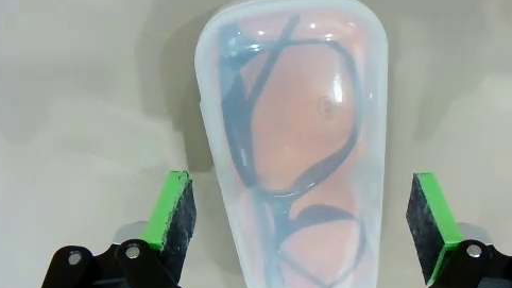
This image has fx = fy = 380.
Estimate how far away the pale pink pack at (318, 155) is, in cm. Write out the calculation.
Physical span ≈ 7.3 cm
Edge pixels: (211, 155), (385, 155)
Span in the image = 385 - 211 = 174 px
Depth = focal length × physical span / span in the image = 380 × 7.3 / 174 = 15.9 cm
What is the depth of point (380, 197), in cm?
17.1
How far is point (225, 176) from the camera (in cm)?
15.1
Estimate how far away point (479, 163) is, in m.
0.18
